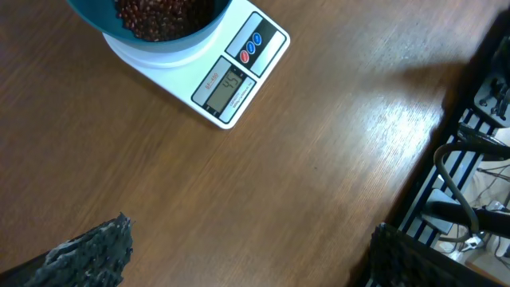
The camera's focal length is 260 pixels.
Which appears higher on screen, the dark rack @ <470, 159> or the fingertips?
In the picture, the dark rack @ <470, 159> appears higher than the fingertips.
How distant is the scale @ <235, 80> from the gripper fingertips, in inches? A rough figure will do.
The gap is 10 inches.
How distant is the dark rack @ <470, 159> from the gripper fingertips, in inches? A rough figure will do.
The gap is 16 inches.
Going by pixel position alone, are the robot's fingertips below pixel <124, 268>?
No.
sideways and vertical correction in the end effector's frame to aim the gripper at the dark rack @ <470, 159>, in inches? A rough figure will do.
Go 12 inches right and 4 inches down.
